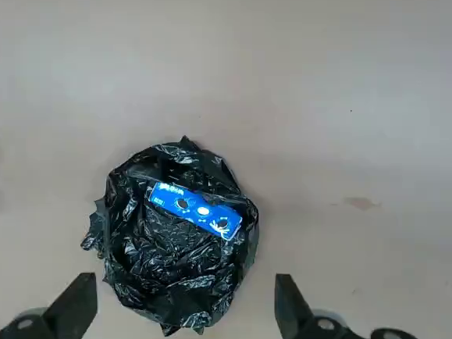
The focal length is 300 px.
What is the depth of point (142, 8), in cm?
55.9
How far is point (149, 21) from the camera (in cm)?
56.3
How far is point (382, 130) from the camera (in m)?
0.60
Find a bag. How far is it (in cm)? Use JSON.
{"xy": [179, 257], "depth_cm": 64.7}
